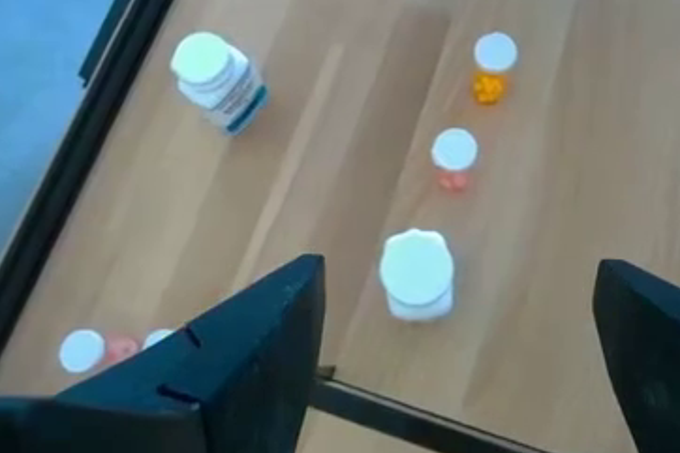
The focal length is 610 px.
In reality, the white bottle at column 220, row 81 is 2 inches wide.
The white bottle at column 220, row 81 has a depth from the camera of 17 inches.
